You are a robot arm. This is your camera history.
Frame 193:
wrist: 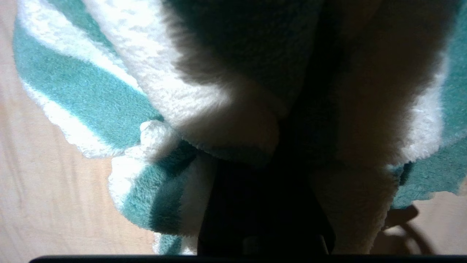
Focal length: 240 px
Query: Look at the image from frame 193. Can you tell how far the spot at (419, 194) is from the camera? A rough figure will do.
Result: 131 mm
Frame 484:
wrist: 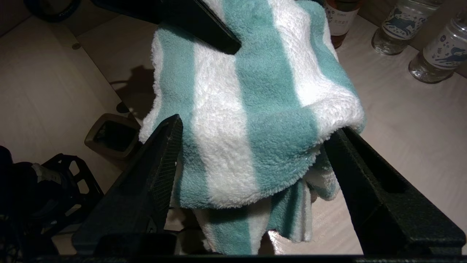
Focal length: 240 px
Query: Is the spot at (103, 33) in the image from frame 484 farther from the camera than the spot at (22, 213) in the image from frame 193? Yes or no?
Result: yes
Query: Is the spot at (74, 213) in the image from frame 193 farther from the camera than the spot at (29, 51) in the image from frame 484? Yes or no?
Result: no
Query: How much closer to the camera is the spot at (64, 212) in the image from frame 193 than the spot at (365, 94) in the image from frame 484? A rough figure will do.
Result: 213 mm
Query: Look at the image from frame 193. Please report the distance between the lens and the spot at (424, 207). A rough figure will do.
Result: 139 mm
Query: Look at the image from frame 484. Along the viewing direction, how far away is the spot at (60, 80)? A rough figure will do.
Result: 1502 mm
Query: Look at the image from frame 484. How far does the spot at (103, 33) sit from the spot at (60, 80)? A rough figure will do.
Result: 1301 mm
